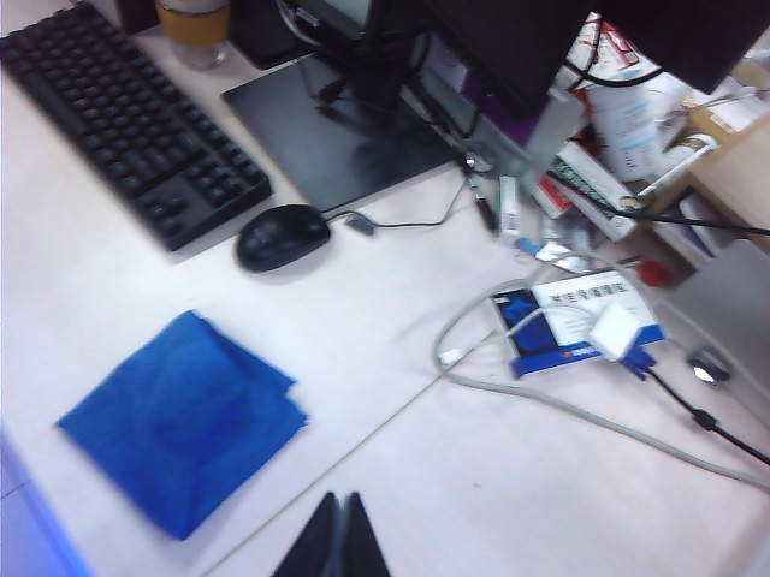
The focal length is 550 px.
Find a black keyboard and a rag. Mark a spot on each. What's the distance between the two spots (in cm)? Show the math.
Black keyboard: pixel (134, 119), depth ≈ 62.3 cm
Rag: pixel (182, 422), depth ≈ 44.9 cm
Difference in the image plane ≈ 32.4 cm
Depth difference = 62.3 - 44.9 = 17.4 cm
Distance = √(difference in the image plane² + depth difference²) = √(32.4² + 17.4²) = 36.8 cm
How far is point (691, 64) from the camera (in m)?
0.60
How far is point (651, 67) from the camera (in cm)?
67.9
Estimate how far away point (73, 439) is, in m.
0.46
